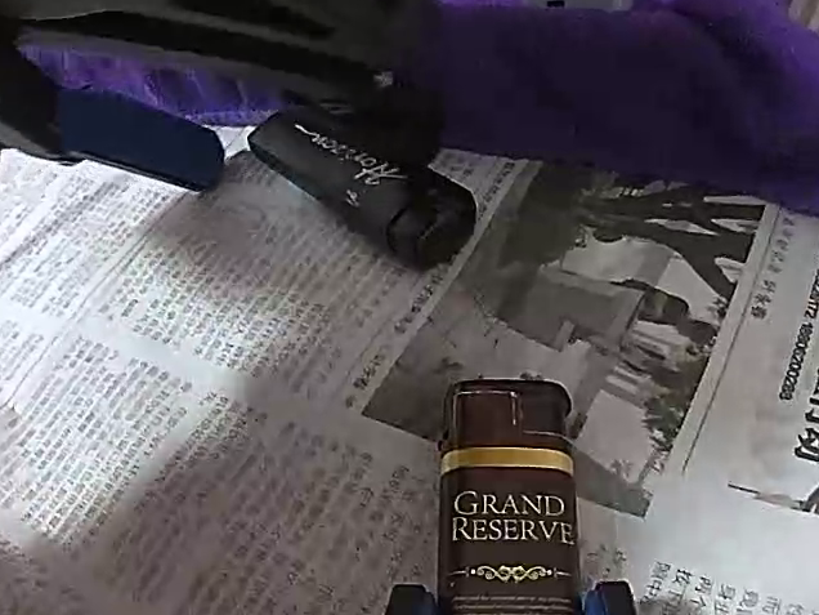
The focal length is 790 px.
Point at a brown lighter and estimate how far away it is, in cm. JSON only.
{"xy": [509, 565], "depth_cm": 11.9}
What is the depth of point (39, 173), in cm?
24.1
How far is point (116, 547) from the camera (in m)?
0.146
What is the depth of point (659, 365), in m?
0.151
